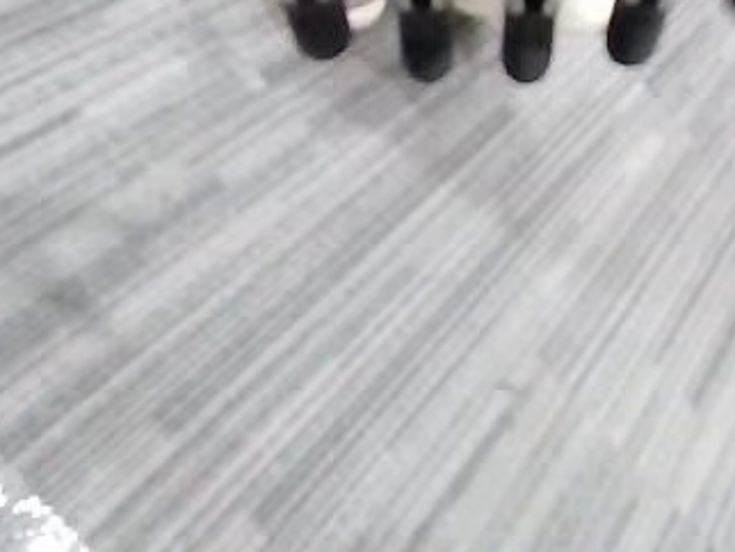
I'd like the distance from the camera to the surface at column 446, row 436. 0.477 metres
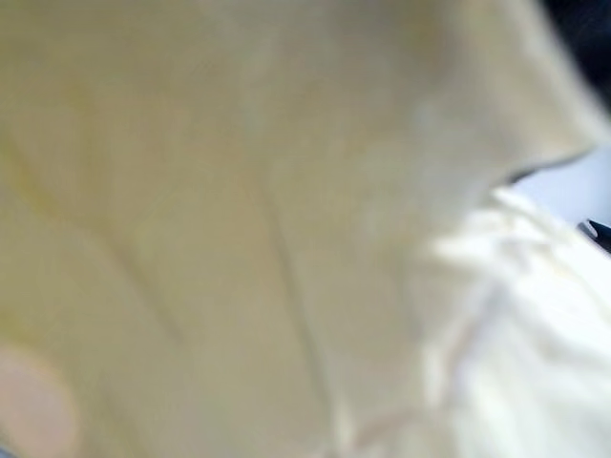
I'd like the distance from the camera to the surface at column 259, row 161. 0.095 metres
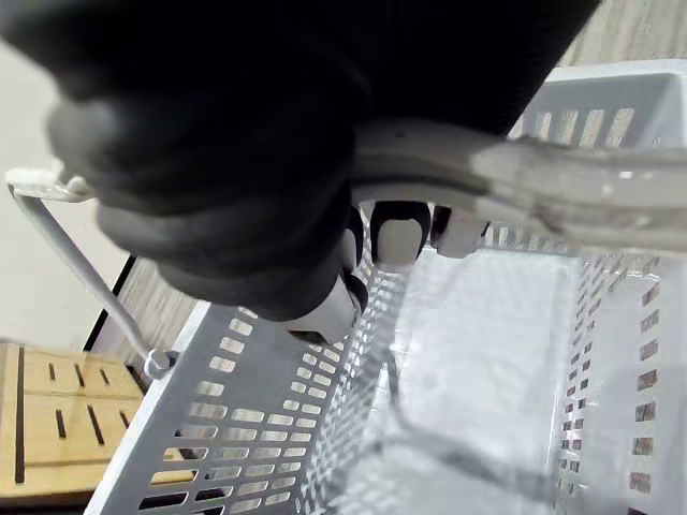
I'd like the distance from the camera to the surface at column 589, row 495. 0.170 metres
